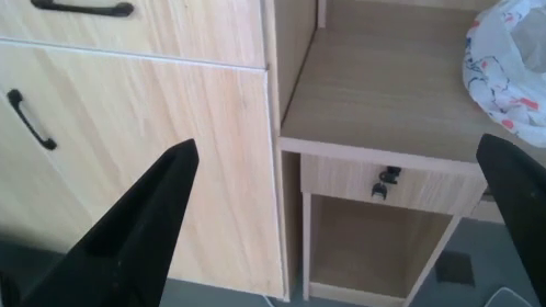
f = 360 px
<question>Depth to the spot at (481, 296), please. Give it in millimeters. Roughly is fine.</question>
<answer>It's roughly 971 mm from the lens.</answer>
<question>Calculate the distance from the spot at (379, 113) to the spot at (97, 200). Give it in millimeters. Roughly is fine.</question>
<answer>My estimate is 600 mm.</answer>
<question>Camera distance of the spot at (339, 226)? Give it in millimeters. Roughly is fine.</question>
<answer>About 1027 mm from the camera.</answer>
